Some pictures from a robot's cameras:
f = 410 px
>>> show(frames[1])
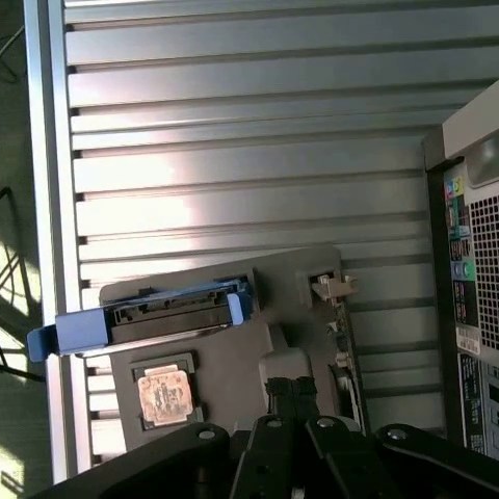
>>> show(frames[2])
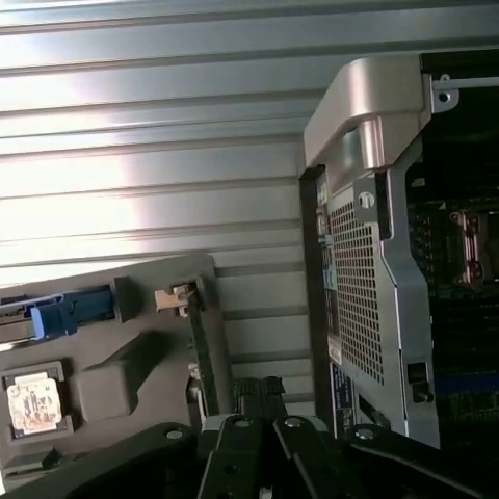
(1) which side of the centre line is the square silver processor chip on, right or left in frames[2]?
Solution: Left
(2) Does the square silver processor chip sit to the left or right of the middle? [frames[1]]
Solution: Left
